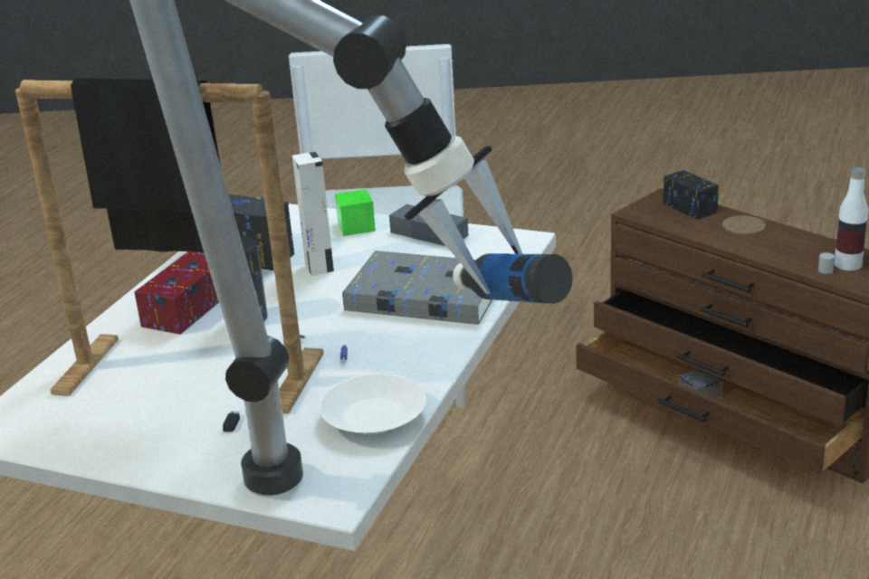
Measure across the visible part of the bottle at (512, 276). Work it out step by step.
Physical size ≈ 5.0 cm
Edge pixels: (512, 300), (513, 253)
Size in pixels = √((513 − 512)² + (300 − 253)²) = 47 px
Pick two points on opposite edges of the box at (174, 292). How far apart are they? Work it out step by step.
Physical size ≈ 9.9 cm
Edge pixels: (159, 272), (196, 321)
Size in pixels = √((196 − 159)² + (321 − 272)²) = 61 px
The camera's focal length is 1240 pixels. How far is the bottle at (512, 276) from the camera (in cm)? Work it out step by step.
Depth = focal length × physical size / size in pixels = 1240 × 5.0 / 47 = 131.9 cm
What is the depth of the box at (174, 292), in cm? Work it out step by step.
Depth = focal length × physical size / size in pixels = 1240 × 9.9 / 61 = 201.2 cm
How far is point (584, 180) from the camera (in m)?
4.515
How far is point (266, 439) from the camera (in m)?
1.525
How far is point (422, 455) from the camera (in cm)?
306.5
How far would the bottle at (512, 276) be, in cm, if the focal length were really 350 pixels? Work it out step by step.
Depth = focal length × physical size / size in pixels = 350 × 5.0 / 47 = 37.2 cm
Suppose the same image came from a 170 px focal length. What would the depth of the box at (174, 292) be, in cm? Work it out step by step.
Depth = focal length × physical size / size in pixels = 170 × 9.9 / 61 = 27.6 cm
